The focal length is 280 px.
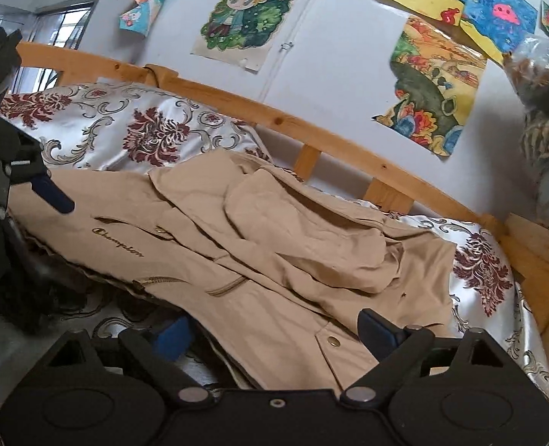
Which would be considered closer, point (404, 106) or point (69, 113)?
point (69, 113)

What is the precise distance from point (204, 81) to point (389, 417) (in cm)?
93.7

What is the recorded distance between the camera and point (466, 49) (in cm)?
57.0

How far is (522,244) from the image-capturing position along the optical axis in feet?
1.570

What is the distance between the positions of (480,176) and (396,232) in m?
0.415

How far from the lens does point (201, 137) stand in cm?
62.0

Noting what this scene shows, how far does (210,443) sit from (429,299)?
1.320ft

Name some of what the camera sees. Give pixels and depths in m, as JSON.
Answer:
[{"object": "shiny white bedspread", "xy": [95, 121], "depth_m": 0.449}, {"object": "snap button", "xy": [333, 340], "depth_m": 0.271}, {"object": "wooden bed rail", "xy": [329, 142], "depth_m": 0.686}, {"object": "tan jacket", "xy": [274, 255], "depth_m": 0.366}]

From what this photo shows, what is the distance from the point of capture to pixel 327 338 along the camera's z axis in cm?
27.1

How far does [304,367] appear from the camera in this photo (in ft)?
0.729

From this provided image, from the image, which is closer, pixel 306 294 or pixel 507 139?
pixel 306 294

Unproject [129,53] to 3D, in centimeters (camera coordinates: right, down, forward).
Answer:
(-55.6, -66.3, 85.3)

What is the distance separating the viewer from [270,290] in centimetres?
32.5

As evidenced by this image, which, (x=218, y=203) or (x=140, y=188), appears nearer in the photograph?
(x=140, y=188)

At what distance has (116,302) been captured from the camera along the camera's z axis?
206mm

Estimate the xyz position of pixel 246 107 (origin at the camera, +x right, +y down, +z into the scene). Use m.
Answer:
(-0.076, -0.312, 0.726)

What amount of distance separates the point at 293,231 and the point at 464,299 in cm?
29.3

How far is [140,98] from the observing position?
0.551 meters
